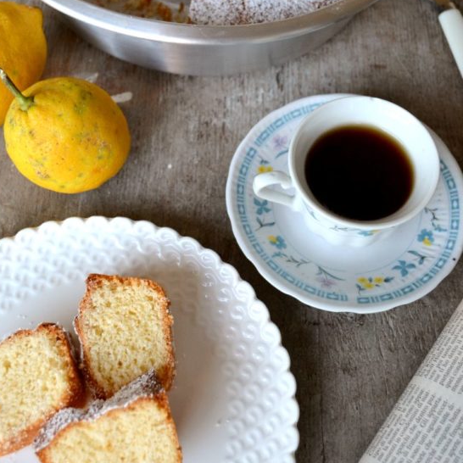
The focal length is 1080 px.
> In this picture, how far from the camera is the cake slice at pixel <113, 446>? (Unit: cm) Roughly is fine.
48 centimeters.
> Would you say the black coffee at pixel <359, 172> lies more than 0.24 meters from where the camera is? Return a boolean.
True
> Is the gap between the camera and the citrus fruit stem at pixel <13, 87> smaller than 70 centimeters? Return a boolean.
True
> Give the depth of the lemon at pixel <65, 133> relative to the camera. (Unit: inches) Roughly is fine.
21 inches.
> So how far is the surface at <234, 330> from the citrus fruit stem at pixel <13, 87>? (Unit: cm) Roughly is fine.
16 centimeters.
